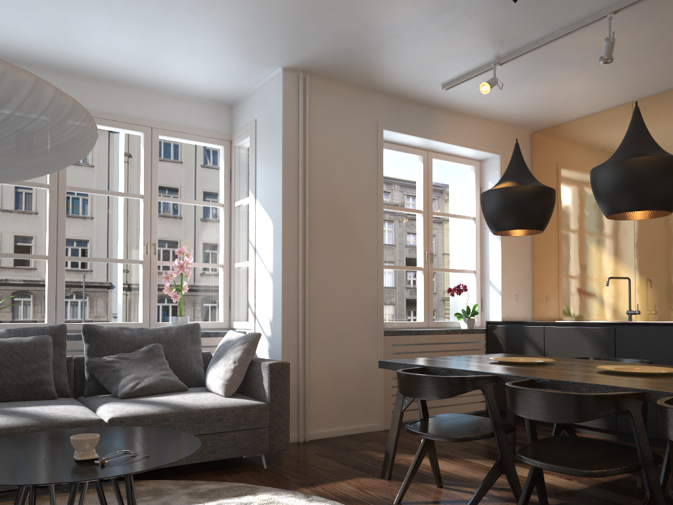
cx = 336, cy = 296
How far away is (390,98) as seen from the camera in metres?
4.91

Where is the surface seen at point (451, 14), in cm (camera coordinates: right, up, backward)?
(71, 173, -357)

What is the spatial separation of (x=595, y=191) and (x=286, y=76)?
2.55 m

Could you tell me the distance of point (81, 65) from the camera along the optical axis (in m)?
4.30

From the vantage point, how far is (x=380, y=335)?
188 inches

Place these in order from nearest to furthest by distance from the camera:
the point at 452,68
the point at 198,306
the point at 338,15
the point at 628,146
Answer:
the point at 628,146, the point at 338,15, the point at 452,68, the point at 198,306

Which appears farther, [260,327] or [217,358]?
[260,327]

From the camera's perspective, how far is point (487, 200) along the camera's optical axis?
3241 mm

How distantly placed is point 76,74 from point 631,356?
4671 millimetres

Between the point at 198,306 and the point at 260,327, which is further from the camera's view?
the point at 198,306

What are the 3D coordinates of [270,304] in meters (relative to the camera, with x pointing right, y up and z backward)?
(-0.51, -0.06, -4.45)

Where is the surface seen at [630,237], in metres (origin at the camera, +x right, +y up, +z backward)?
(2.54, 0.51, -5.01)

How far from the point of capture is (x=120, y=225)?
1044 inches

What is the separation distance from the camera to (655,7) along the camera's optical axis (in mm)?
3488

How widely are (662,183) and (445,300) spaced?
58.5 m

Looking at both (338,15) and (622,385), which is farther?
(338,15)

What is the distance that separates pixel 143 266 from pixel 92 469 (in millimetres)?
3095

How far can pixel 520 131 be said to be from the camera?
19.1 feet

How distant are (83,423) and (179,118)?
2854 mm

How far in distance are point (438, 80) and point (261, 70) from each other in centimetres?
138

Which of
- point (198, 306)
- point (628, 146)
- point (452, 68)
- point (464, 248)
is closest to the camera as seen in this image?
point (628, 146)

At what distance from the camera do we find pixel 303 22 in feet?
12.0

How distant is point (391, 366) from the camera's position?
3.33m
